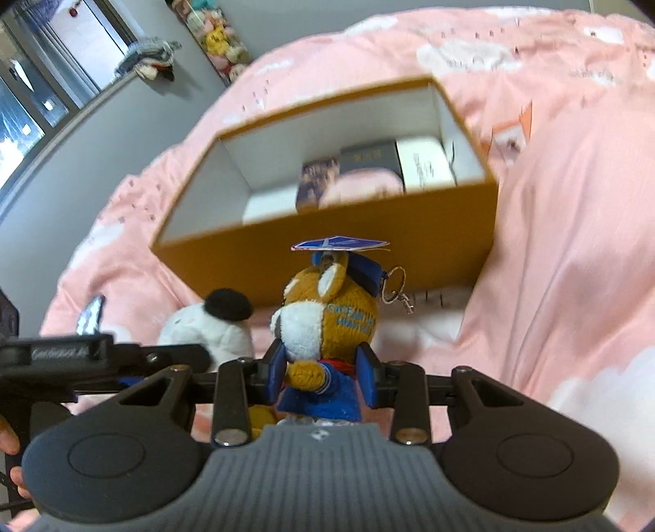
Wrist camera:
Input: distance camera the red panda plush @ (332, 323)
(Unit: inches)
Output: 5.3
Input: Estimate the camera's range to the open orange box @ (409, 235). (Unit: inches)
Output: 8.7
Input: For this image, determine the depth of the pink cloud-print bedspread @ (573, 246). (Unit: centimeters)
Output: 14.2
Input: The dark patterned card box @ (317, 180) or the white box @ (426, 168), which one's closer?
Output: white box
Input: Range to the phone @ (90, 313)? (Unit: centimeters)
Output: 34.1
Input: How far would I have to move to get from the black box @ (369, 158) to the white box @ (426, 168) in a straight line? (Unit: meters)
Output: 0.075
